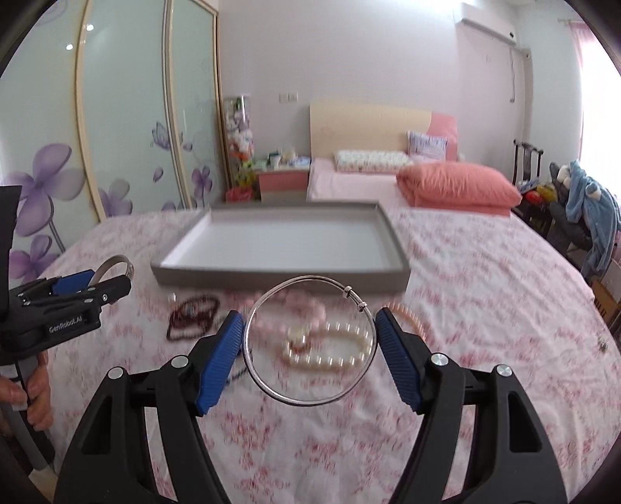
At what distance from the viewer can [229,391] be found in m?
0.167

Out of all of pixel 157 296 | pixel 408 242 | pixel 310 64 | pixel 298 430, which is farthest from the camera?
pixel 310 64

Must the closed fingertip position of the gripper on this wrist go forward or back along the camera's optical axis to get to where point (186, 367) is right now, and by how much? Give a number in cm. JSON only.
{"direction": "back", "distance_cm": 6.3}

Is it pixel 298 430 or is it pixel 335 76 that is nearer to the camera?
pixel 298 430

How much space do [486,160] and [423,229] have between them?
8.606 feet

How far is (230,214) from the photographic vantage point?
17.30 inches

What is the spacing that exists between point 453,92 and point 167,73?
99.85 inches

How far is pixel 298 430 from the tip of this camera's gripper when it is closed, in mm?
96

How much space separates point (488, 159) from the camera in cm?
201.6

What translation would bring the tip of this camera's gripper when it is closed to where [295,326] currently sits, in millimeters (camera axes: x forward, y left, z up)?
(100, 16, -37)

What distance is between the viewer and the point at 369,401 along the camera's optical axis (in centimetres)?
15.7

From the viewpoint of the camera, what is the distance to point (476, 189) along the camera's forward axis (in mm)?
1006

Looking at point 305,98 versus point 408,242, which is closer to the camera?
point 408,242

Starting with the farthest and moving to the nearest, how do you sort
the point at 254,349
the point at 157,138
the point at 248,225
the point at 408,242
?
the point at 157,138 → the point at 248,225 → the point at 408,242 → the point at 254,349

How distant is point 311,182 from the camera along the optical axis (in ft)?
5.591

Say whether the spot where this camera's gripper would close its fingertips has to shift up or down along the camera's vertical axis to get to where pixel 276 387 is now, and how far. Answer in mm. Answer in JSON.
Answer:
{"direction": "down", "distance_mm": 74}

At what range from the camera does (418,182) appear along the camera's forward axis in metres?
1.106

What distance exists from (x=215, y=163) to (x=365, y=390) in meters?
2.265

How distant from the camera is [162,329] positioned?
22.0 centimetres

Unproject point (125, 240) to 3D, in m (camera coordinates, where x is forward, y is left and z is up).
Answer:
(0.410, 0.404, 0.025)

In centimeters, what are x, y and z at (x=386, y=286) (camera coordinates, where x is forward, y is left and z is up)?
(25.4, -8.5, -3.9)

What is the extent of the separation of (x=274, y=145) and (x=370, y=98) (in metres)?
1.043

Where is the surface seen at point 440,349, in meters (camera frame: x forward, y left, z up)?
(0.190, -0.124, -0.093)

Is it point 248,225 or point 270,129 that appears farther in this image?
point 270,129

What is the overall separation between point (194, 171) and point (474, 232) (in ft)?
6.144

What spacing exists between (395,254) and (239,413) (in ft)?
0.839

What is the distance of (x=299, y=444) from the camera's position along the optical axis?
0.425 feet
